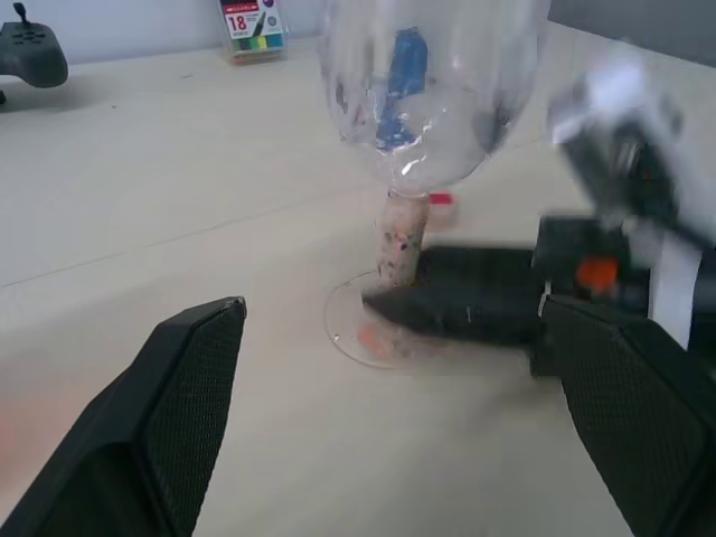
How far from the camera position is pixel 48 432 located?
6.99 inches

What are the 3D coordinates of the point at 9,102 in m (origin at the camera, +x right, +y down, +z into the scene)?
(-0.344, -0.167, 0.429)

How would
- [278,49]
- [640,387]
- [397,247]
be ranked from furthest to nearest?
[278,49] → [397,247] → [640,387]

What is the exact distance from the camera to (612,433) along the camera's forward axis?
75 mm

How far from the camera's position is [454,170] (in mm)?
144

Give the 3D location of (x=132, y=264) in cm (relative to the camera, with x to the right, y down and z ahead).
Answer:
(-13.2, -0.4, 25.7)

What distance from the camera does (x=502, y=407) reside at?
7.35 inches

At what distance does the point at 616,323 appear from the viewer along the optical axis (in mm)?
77

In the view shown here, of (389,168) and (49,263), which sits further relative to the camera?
(49,263)

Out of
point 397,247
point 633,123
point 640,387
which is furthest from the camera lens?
point 397,247

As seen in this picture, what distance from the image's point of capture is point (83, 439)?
58mm

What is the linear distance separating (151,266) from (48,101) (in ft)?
1.012

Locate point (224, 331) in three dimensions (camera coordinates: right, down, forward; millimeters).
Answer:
(-27, 12, 90)

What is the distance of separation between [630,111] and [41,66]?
45.8cm

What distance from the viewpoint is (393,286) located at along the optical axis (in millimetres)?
192

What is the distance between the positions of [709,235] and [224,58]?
554 millimetres

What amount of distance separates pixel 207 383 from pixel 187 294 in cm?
17.4

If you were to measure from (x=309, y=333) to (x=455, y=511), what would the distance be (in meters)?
0.103

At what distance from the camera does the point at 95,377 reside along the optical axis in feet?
0.649

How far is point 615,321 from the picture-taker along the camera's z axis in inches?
3.07

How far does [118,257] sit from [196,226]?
1.96 inches

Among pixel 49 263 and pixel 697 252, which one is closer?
pixel 697 252

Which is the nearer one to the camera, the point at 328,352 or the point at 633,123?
the point at 633,123
